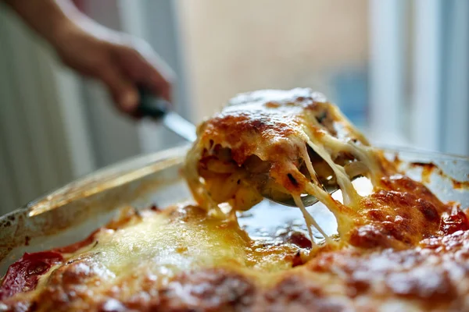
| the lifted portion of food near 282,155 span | 4.5 in. |
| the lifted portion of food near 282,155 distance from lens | 14.0 in. |
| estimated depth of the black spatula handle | 20.7 in. |
